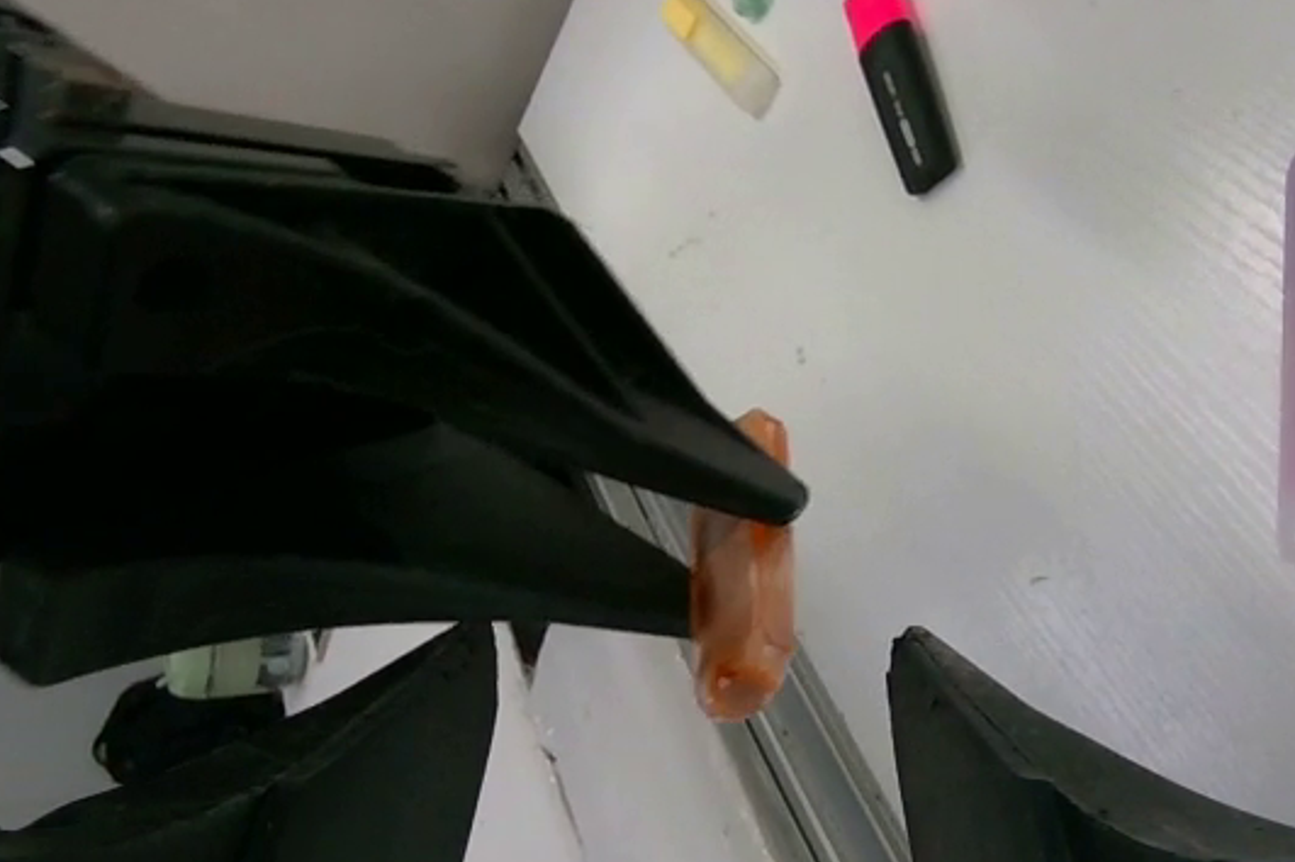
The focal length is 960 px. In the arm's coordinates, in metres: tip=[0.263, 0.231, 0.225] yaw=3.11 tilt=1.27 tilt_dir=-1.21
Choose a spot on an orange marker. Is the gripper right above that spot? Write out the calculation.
Orange marker: pixel (741, 558)
Going straight down, the gripper lands at: (759, 649)
Gap right in the picture: about -0.013 m
Gap up in the picture: about 0.017 m
Picture right, in the arm's axes = (cos(yaw), sin(yaw)) = (cos(3.11), sin(3.11)) = (-1.000, 0.032)
Picture up, in the arm's axes = (-sin(yaw), cos(yaw)) = (-0.032, -1.000)
Move = gap right * picture right + gap up * picture up = -0.013 * (-1.000, 0.032) + 0.017 * (-0.032, -1.000) = (0.012, -0.017) m
Goal = tip + move = (0.263, 0.231) + (0.012, -0.017) = (0.275, 0.214) m
Distance to move = sqrt(0.012^2 + (-0.017)^2) = 0.021 m
Lined up (within 0.02 m)? 0.021 >= 0.02, so no
